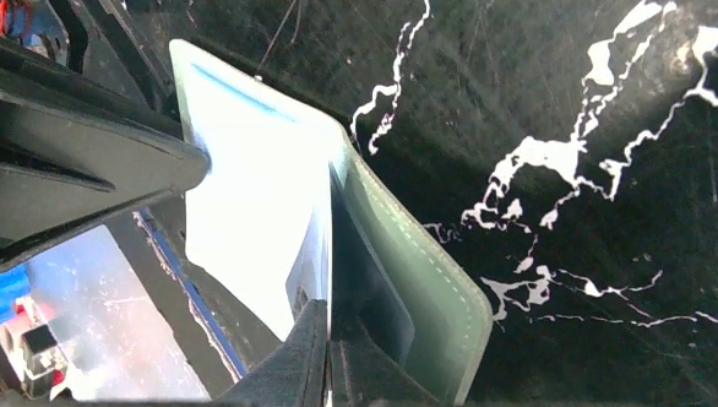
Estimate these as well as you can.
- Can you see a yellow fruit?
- No.
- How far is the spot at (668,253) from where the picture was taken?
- 10.6 cm.
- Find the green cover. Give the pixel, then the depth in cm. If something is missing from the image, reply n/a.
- (423,296), 14.4 cm
